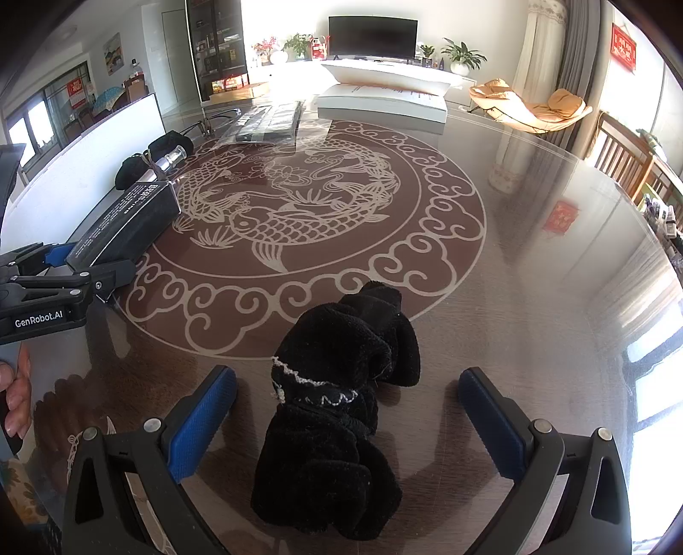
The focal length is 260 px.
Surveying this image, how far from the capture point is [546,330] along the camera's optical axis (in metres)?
0.130

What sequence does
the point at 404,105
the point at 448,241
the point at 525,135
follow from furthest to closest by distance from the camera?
the point at 525,135 → the point at 404,105 → the point at 448,241

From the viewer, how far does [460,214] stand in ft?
0.621

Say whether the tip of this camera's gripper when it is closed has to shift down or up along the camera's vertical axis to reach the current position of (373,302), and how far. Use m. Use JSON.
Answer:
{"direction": "up", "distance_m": 0.032}

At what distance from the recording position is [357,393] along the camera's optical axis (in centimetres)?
8.8

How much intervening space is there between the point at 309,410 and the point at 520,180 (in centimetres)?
31.6

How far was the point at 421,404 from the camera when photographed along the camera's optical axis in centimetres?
11.0

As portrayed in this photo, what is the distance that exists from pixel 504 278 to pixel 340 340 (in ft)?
0.418

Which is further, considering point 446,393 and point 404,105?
point 404,105

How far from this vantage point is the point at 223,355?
0.123 meters

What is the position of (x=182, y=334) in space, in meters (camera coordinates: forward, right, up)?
(0.129, -0.094, -0.024)

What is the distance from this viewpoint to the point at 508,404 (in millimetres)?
75

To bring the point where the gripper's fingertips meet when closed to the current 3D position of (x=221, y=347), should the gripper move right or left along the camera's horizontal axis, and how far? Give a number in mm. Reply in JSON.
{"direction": "left", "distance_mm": 66}

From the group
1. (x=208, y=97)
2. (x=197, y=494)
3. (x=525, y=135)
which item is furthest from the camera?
(x=208, y=97)

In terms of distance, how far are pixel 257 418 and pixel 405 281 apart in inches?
4.26

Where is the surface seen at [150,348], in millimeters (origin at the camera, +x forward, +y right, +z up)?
(123, -117, -33)

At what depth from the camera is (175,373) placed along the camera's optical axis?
0.379ft

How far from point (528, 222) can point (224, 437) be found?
27.4cm

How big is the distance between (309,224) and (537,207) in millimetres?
229

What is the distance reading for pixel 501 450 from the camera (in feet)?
0.212

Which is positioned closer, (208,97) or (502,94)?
(502,94)

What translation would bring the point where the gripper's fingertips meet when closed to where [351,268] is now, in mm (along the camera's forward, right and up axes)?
(26, 2, 51)

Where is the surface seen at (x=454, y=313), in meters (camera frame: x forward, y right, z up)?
(0.138, 0.061, -0.012)

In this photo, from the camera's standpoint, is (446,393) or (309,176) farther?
(309,176)

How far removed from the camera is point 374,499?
0.063 m

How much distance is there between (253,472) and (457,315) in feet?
0.432

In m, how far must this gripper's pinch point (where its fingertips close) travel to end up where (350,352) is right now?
0.042
